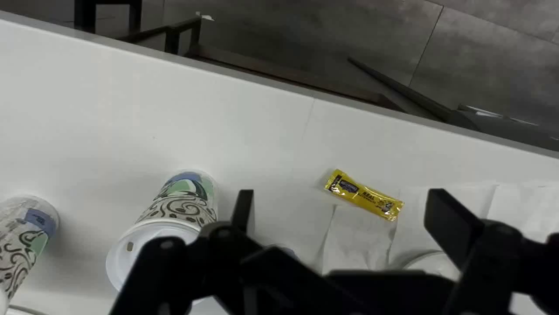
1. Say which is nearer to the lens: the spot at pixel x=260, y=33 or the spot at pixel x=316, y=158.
the spot at pixel x=316, y=158
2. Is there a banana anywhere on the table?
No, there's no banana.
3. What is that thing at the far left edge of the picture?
A patterned paper cup
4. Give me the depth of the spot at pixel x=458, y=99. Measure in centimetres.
around 134.8 cm
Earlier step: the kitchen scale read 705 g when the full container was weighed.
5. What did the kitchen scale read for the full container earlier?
705 g
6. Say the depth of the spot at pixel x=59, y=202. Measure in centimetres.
around 37.1 cm
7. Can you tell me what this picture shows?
A dark gripper reaches over a white table holding patterned paper cups, a small yellow packet and some white napkins, with a grey tiled floor beyond.
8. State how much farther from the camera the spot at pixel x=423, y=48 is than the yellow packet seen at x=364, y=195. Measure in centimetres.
around 87.6 cm
